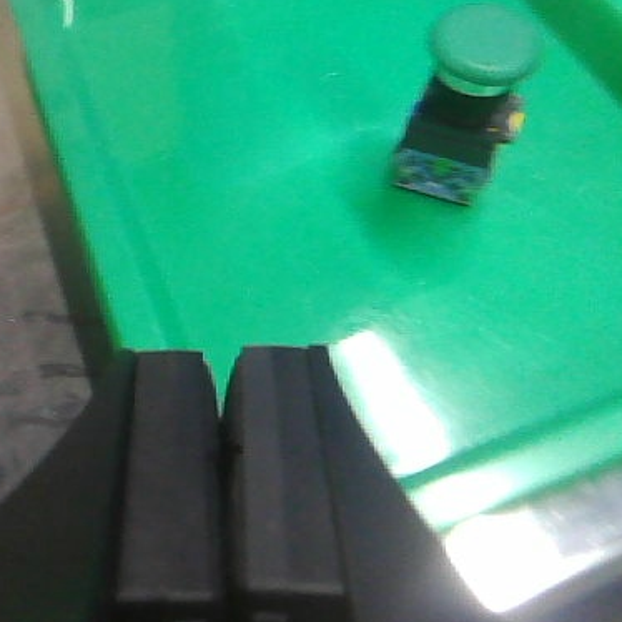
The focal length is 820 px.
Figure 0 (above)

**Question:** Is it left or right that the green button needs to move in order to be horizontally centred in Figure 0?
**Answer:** left

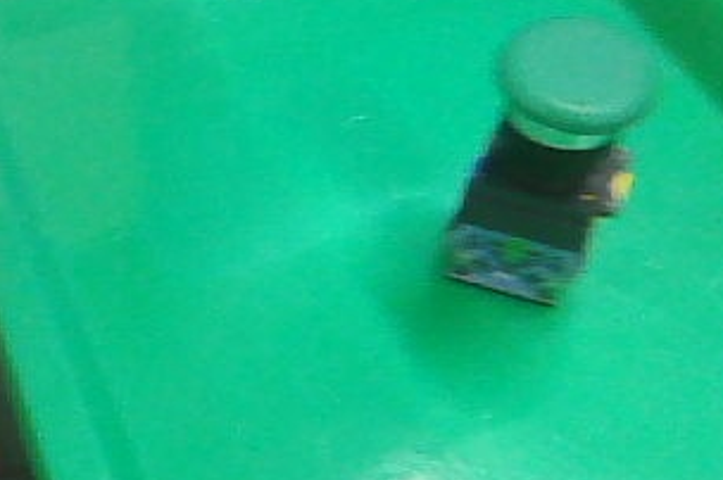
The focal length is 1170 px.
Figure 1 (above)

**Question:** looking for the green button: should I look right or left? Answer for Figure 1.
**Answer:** right

